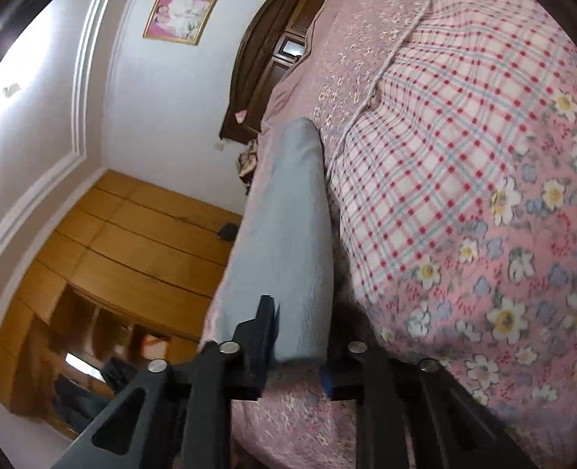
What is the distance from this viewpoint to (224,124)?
2.431 meters

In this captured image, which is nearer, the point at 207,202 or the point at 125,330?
the point at 125,330

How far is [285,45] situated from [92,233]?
282.9 centimetres

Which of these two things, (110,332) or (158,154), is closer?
(110,332)

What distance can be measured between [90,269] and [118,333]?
0.718m

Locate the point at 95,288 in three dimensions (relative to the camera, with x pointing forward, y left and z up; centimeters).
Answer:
(165.4, 182.1, -48.8)

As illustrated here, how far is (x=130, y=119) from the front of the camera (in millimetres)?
2396

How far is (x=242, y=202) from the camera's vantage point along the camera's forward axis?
3.110 metres

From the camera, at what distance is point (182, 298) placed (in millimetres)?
2049

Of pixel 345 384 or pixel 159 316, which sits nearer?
pixel 345 384

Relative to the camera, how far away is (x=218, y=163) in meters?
2.800

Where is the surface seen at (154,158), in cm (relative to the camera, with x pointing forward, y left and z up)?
(274.9, 181.1, 103.4)

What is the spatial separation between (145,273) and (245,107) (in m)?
2.011

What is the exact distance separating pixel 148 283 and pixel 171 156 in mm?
1685

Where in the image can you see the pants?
[288, 213]

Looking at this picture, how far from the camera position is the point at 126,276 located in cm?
190.1

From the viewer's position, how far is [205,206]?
3.029m

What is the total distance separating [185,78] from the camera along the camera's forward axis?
2123 millimetres
